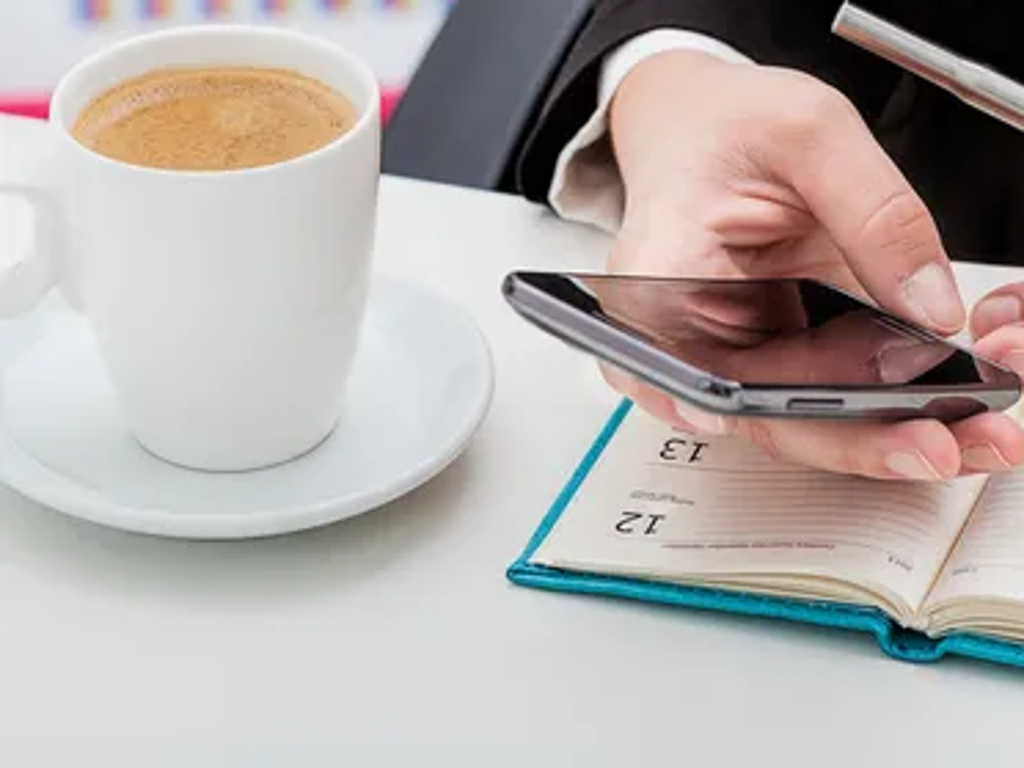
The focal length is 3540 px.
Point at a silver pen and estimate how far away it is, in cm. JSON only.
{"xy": [997, 94], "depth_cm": 93.6}
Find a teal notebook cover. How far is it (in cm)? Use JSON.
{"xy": [978, 642], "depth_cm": 81.1}
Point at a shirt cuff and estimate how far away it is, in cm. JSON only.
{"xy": [593, 147], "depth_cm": 99.7}
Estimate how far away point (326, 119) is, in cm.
85.4
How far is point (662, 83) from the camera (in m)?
0.97
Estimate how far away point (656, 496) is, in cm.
85.7
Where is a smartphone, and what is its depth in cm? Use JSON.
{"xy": [763, 345], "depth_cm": 82.9}
